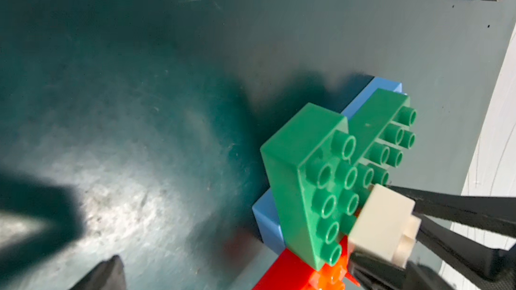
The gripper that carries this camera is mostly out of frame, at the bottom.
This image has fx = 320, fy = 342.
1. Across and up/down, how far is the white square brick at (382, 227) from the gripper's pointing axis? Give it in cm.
5.4 cm to the right, 2.4 cm down
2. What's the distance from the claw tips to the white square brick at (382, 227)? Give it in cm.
~7.3 cm
